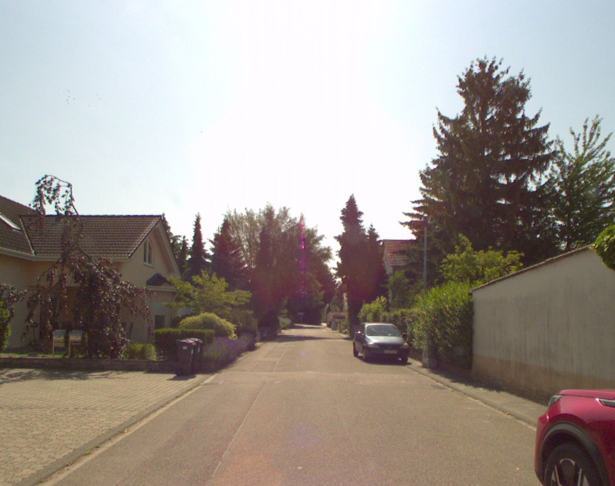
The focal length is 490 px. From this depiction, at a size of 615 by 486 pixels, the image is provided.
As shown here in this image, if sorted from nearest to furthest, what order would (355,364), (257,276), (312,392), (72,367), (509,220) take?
(312,392) < (72,367) < (355,364) < (509,220) < (257,276)

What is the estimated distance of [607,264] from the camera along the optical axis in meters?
6.84

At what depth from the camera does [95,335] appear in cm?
1476

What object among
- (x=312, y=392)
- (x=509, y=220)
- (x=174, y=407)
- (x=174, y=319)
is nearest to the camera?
(x=174, y=407)

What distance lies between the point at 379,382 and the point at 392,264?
37.5 meters

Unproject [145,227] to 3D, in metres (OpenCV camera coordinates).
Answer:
(-7.85, -0.71, 23.88)

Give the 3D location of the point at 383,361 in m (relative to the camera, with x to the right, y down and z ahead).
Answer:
(2.74, 4.21, 17.26)

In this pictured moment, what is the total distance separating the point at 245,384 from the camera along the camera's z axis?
11.1 m

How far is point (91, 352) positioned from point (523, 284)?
39.9 feet

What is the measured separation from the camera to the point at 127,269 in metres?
21.8

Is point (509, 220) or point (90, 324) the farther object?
point (509, 220)

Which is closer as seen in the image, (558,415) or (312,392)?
(558,415)

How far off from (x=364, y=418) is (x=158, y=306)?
65.5ft

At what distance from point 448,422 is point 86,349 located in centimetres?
1135

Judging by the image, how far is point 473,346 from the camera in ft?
40.6

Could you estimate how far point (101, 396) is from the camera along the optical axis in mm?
9238

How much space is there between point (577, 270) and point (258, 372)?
28.2 feet

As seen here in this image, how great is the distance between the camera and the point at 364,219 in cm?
4669

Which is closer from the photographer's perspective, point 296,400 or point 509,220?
point 296,400

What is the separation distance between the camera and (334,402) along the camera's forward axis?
8.41m

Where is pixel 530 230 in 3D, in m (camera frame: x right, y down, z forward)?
(13.89, -0.65, 31.27)

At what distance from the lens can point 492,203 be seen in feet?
111

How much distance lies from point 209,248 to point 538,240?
22704 mm
